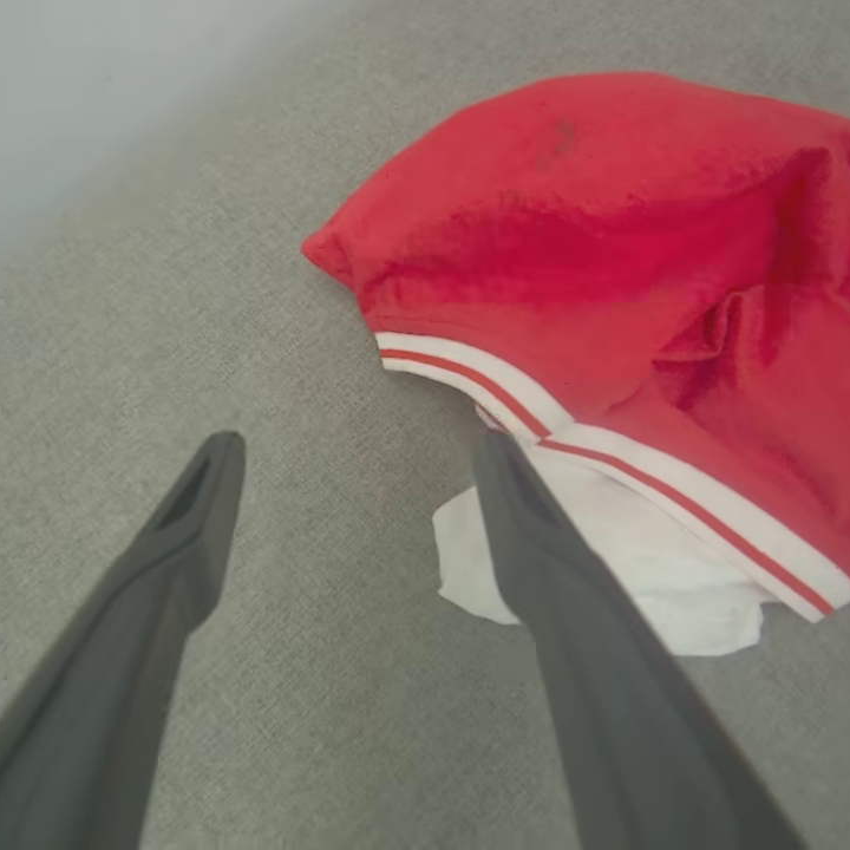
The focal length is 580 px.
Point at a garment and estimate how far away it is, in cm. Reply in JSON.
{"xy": [654, 255], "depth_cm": 18.1}
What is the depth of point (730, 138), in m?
0.168
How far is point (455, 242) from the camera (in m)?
0.201
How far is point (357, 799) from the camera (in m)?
0.187
